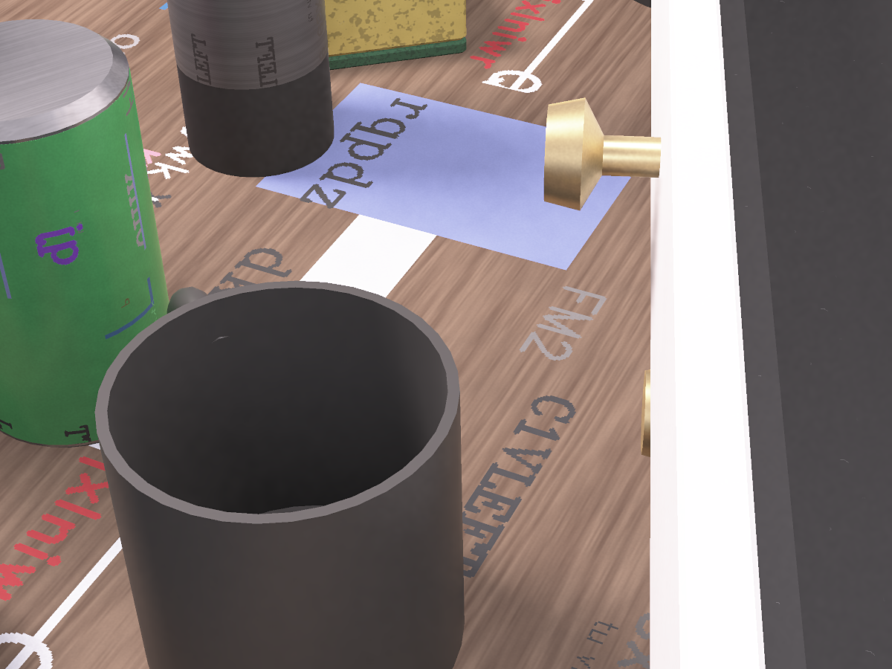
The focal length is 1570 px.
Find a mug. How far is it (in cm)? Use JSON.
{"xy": [287, 442], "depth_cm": 46.0}
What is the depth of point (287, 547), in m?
0.362
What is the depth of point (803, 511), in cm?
34.2
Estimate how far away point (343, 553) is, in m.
0.368
